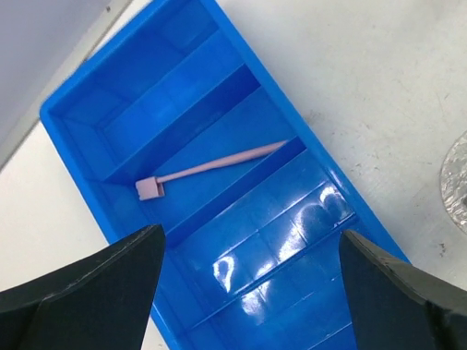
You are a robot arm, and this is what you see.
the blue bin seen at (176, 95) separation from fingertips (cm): 29
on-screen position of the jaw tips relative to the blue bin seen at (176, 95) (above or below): below
